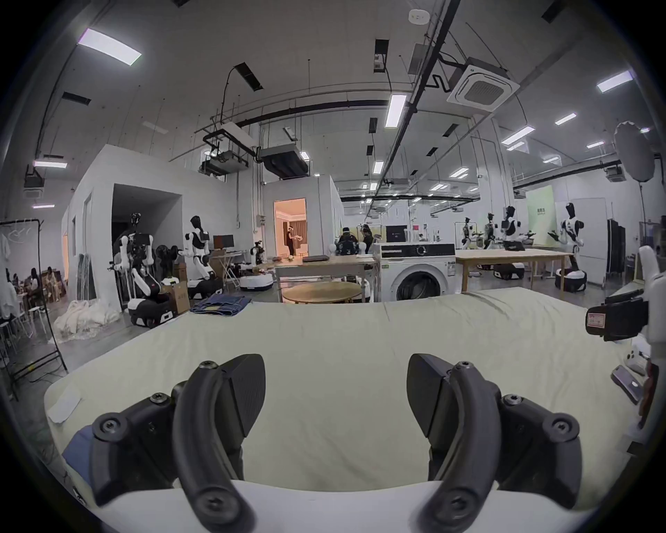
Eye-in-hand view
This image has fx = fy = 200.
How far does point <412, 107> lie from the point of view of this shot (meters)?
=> 2.955
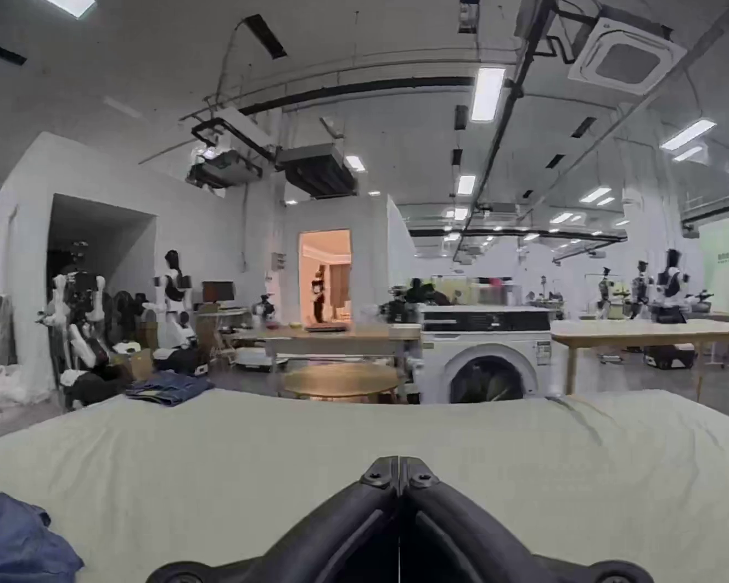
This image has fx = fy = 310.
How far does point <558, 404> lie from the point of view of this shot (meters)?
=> 0.762
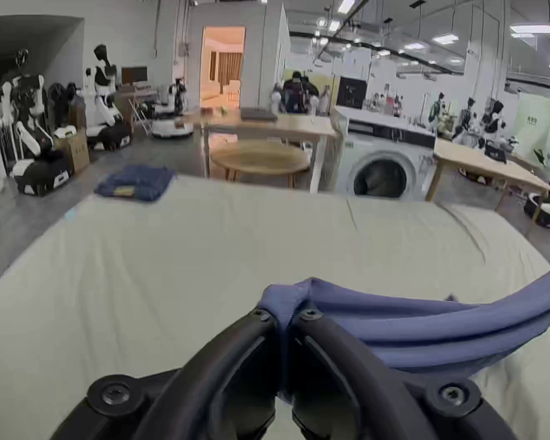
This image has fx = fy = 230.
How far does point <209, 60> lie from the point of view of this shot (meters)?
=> 5.271
